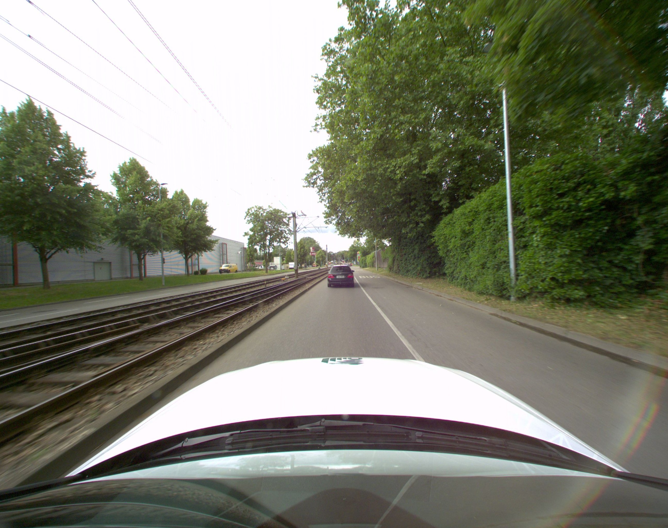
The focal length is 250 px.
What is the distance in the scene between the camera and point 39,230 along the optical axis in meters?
18.0

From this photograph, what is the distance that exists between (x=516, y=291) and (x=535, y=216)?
2229mm

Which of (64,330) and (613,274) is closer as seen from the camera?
(613,274)

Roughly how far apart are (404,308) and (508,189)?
5.01m

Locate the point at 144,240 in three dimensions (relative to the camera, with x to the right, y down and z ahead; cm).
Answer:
(-1936, -213, 2496)

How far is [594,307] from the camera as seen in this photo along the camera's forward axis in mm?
6129

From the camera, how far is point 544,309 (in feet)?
21.2

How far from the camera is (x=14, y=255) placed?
2198cm

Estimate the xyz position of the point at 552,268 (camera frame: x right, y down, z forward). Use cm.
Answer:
(564, 16, 659)

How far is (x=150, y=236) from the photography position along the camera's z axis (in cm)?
2626

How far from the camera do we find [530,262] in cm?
720

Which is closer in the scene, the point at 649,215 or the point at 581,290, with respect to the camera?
the point at 649,215

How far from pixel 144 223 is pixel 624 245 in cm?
3265

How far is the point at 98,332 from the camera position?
599cm

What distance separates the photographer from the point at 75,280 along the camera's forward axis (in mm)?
27560

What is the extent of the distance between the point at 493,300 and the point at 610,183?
4.10m

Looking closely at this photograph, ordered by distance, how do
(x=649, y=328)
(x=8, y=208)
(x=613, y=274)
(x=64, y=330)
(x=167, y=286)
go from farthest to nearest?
(x=167, y=286) > (x=8, y=208) > (x=64, y=330) > (x=613, y=274) > (x=649, y=328)

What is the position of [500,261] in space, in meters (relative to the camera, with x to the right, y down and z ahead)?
(5.59, -0.02, 8.64)

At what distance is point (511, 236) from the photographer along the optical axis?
791 centimetres

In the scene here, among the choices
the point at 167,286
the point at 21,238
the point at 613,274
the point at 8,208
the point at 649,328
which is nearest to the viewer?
the point at 649,328

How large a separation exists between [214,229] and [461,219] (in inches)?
1432

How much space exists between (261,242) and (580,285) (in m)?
50.9
